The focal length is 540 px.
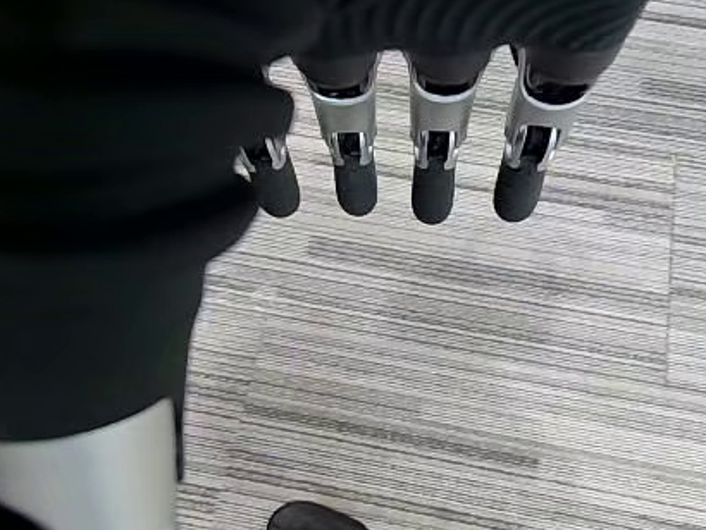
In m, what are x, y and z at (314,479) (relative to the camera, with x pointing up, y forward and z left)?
(-0.223, 0.549, 0.041)

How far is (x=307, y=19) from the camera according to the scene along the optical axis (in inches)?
2.66

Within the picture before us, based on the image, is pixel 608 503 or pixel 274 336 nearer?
pixel 608 503

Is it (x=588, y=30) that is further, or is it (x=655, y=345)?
(x=655, y=345)

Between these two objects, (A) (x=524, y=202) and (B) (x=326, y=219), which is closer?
(A) (x=524, y=202)

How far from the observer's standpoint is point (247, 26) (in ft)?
0.202

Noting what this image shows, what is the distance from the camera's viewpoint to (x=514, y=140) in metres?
0.149

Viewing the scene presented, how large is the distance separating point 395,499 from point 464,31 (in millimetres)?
528

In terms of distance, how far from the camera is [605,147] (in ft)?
2.255

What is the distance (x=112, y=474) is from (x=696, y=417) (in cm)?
62.4

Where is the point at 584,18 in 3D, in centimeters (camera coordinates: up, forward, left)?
(3.2, 7.5, -3.1)

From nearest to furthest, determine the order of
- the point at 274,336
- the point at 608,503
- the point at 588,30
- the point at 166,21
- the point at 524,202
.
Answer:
the point at 166,21 < the point at 588,30 < the point at 524,202 < the point at 608,503 < the point at 274,336

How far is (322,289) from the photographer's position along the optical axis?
0.641 m

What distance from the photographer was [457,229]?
2.166 ft

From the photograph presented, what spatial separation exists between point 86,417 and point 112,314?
0.015 metres

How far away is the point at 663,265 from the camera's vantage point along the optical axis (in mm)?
613

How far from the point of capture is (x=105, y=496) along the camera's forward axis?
7.2 cm

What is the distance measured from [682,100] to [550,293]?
32.5cm

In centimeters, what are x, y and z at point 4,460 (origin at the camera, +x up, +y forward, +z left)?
(-2.3, 6.5, 4.1)

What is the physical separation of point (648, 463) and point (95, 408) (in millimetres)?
595

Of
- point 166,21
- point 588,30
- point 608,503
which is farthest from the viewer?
point 608,503

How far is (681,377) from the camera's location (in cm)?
55.6

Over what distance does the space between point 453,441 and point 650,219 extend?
356mm
